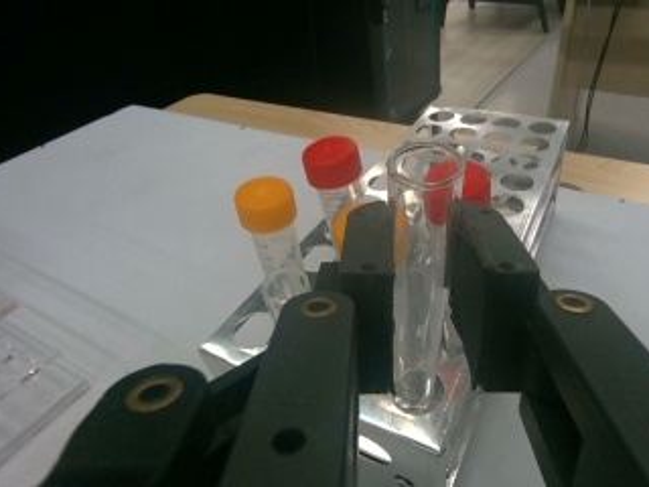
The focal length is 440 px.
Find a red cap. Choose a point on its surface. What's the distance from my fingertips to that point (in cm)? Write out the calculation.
Where the fingertips would meet: at (423, 269), depth: about 11.2 cm
Red cap: at (331, 155), depth: about 15.7 cm
Forward = object depth - fingertip depth = 15.7 - 11.2 = 4.5 cm
Right of the fingertips: about -2.9 cm
Down from the fingertips: about -3.8 cm
Straight-line distance = sqrt(forward^2 + right^2 + down^2) = sqrt(4.5^2 + (-2.9)^2 + (-3.8)^2) = 6.6 cm
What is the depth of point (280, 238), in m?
0.162
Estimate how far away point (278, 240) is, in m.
0.162
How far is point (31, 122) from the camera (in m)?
0.819
